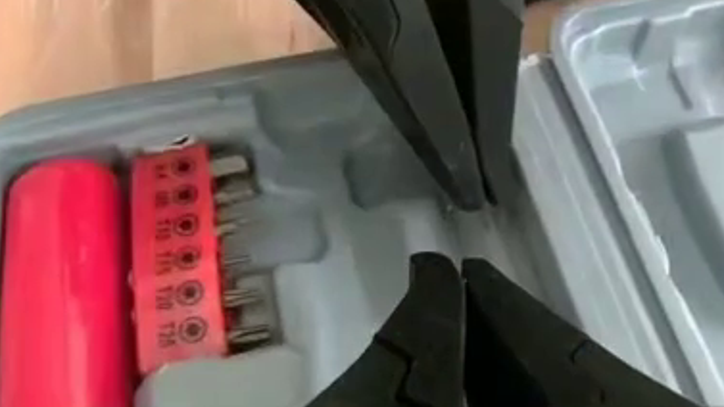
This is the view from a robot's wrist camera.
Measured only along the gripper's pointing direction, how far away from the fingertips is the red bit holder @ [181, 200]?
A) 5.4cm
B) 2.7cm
B) 2.7cm
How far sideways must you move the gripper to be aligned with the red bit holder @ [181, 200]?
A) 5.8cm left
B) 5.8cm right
A) 5.8cm left
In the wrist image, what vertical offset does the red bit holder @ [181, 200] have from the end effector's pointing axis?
0.5cm up
